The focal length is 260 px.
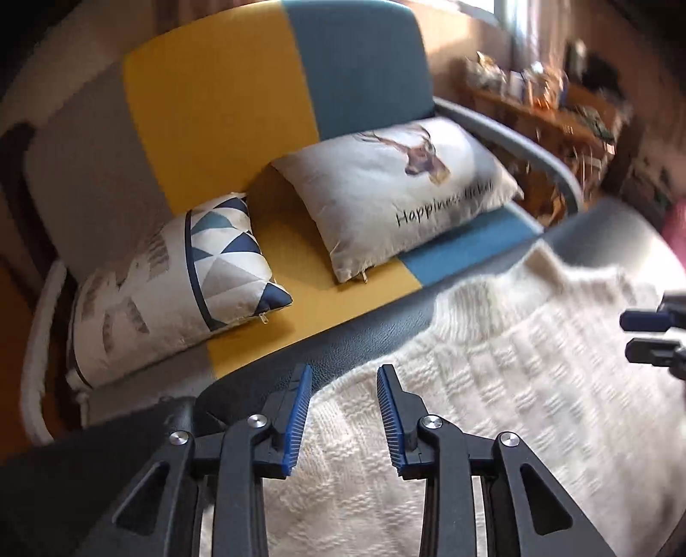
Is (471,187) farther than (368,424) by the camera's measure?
Yes

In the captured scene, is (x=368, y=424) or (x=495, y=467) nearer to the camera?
(x=495, y=467)

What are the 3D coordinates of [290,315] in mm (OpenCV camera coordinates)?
(-84, 24, 416)

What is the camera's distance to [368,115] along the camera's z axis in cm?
50.2

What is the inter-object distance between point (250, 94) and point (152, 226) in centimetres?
32.5

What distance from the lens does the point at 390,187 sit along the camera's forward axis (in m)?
0.448

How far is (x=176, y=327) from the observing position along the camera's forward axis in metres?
0.344

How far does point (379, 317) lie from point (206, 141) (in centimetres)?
50.8

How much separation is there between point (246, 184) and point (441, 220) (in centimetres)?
42.2

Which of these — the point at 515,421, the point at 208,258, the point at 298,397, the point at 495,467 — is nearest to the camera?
the point at 495,467

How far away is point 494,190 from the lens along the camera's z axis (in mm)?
499

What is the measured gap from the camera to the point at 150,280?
32.7cm

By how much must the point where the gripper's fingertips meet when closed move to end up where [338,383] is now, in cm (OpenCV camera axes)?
(-0.3, 2.0, 3.8)

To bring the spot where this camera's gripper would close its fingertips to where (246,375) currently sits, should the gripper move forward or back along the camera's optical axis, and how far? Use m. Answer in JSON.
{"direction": "forward", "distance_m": 0.044}

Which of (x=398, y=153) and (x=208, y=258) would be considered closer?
(x=208, y=258)

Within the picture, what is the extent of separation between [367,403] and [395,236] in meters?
0.344

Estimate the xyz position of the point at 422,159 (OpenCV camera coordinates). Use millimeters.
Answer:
(167, -293, 476)

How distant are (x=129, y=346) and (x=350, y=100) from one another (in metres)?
0.648

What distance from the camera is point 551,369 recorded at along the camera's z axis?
0.532 ft

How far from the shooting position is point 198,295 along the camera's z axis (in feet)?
1.131

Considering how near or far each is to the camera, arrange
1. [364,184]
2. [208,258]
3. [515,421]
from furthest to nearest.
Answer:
[364,184]
[208,258]
[515,421]

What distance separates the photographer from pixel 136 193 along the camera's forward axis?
418mm

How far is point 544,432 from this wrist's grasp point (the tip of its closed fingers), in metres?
0.164

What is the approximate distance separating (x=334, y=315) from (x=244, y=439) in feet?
1.160

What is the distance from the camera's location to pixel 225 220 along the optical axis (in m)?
0.404

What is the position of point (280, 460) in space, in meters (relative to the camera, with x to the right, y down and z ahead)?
(-0.018, 0.046, 0.064)

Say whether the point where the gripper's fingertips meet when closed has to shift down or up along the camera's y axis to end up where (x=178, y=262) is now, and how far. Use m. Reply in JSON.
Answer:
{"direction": "up", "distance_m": 0.093}
